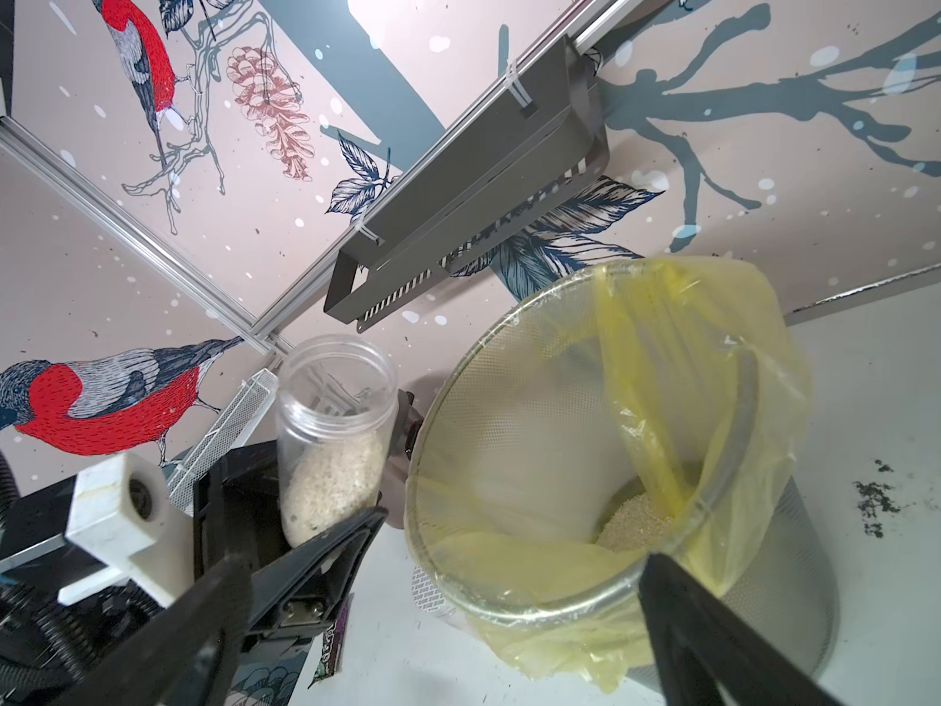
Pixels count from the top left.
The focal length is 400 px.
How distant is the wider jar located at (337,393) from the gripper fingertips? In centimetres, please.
10.7 centimeters in a straight line.

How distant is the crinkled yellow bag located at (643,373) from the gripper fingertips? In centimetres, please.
32.1 centimeters in a straight line.

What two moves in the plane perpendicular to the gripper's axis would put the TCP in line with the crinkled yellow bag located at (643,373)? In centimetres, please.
Move the gripper 17.7 centimeters right and 9.2 centimeters down.

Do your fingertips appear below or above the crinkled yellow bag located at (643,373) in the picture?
In the picture, the fingertips are below the crinkled yellow bag located at (643,373).

